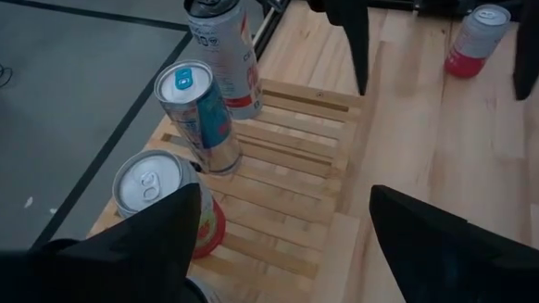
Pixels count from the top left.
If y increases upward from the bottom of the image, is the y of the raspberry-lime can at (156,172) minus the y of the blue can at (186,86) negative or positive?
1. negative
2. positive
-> 1
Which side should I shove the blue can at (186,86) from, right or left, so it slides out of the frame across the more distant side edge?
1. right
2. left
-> 2
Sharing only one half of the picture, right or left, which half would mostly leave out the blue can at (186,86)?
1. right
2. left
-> 1
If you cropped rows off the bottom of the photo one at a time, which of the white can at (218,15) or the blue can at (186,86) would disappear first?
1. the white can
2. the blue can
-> 2
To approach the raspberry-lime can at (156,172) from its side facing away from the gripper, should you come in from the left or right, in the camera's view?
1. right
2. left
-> 2
